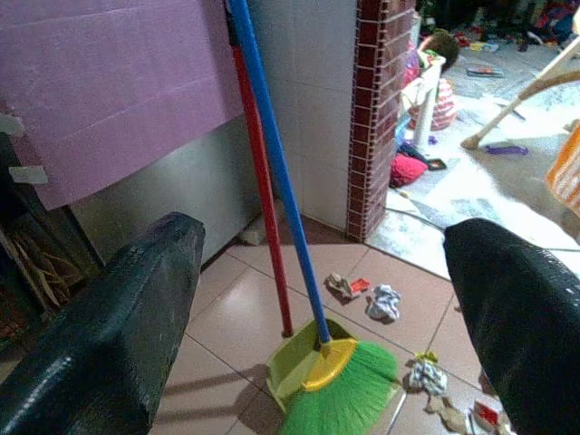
What is the depth value of the spot at column 127, row 185?
Answer: approx. 81.5 cm
Between the spot at column 142, row 411 and the spot at column 465, row 276, how much farther out is the latter?
Answer: approx. 2.3 cm
Looking at this photo, would you say the spot at column 65, row 314 is nearer to the camera than the spot at column 18, row 266?
Answer: yes
Estimate the camera's range to the spot at column 247, row 234.
Answer: approx. 125.7 cm
